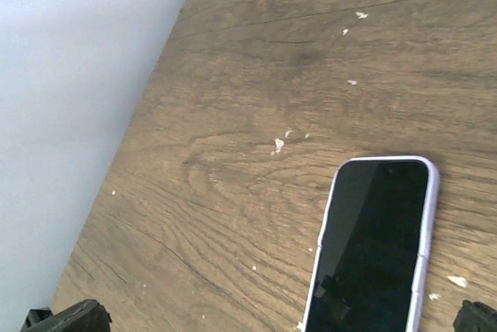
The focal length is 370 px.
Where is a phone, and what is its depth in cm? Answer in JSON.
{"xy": [365, 300], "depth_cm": 23.6}
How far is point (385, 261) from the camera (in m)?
0.235
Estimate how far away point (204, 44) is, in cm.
51.5
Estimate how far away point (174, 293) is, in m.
0.381
